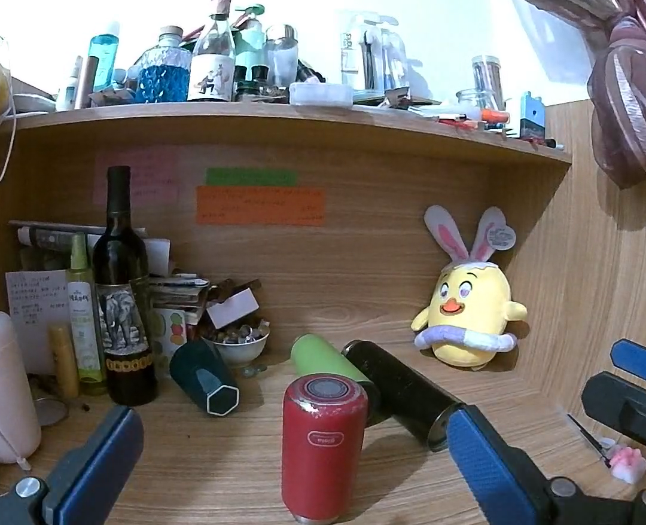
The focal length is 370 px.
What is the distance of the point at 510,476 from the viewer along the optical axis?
0.069 m

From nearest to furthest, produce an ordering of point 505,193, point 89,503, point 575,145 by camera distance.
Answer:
point 89,503, point 575,145, point 505,193

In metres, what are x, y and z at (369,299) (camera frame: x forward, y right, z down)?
(0.665, 0.085, 0.067)

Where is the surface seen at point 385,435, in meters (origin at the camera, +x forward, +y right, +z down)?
(0.396, 0.077, 0.202)

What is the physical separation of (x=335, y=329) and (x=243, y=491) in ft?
1.291

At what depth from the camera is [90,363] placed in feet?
1.323

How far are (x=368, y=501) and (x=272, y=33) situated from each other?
0.579m

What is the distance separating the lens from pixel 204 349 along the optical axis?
44.2 cm

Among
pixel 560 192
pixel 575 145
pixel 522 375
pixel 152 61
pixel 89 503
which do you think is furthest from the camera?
pixel 522 375

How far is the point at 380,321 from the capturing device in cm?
67.8

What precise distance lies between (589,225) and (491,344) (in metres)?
0.235

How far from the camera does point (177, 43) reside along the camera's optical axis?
14.53 inches

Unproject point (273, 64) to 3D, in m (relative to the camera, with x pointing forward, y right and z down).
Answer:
(0.452, -0.062, -0.275)

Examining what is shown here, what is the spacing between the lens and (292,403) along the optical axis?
23.5 cm

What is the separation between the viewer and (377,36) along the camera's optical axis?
1.737ft

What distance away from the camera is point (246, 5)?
1.525 feet

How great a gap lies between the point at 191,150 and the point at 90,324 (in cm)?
31.3

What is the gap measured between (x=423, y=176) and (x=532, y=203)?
0.664 feet

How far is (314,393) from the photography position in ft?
0.793

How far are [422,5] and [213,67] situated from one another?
20.01 inches

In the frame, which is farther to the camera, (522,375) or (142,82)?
(522,375)

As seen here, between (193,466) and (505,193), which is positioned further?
(505,193)

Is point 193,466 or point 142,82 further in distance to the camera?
point 142,82
